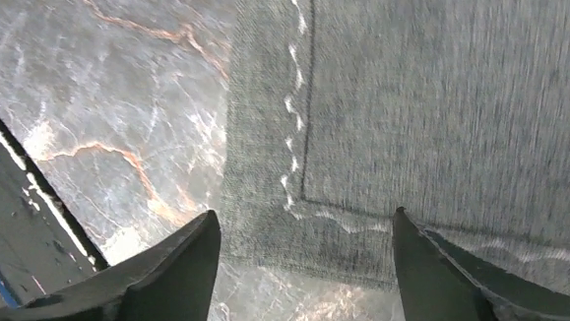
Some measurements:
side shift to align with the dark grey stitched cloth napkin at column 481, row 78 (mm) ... 67 right
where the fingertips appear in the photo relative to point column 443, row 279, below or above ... above
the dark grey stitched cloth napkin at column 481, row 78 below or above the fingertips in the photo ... above
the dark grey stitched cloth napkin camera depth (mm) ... 161
